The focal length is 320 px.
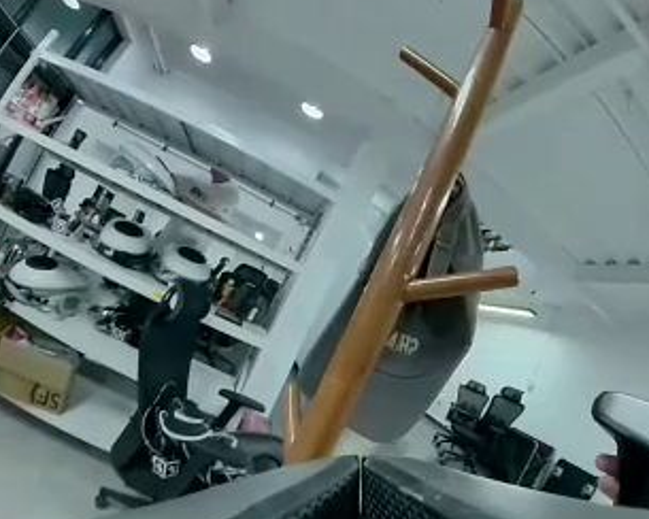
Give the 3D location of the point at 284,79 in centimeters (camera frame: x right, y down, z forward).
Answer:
(-32.7, -140.7, 240.5)

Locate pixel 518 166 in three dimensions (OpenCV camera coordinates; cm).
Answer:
(147.0, -75.3, 222.2)

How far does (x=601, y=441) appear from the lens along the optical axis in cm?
254.1

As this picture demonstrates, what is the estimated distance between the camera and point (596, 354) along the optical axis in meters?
3.14

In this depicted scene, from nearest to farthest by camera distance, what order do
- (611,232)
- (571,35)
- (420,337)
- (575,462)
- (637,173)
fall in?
1. (420,337)
2. (571,35)
3. (637,173)
4. (611,232)
5. (575,462)

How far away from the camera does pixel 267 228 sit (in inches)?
225.36

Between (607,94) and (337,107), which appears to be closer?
(607,94)

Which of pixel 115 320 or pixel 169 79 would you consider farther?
pixel 169 79

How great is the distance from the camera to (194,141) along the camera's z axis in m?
1.89

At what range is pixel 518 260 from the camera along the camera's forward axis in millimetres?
3829

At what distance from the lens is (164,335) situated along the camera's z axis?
116.8cm

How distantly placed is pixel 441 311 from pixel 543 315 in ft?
16.61

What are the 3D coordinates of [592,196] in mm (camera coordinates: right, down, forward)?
(1999, -538, 1977)

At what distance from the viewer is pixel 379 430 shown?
28.6cm

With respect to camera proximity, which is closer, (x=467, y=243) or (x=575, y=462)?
(x=467, y=243)

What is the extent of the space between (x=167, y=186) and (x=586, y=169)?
2.65 m

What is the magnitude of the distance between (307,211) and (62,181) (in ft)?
9.70

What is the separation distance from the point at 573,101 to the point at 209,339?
3.49 metres

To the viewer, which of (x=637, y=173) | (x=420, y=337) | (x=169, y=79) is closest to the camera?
(x=420, y=337)

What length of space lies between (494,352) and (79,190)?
6.86 meters

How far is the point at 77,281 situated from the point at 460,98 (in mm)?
2055

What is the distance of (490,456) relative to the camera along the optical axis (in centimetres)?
315.0

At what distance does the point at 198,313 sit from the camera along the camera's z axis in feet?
4.42
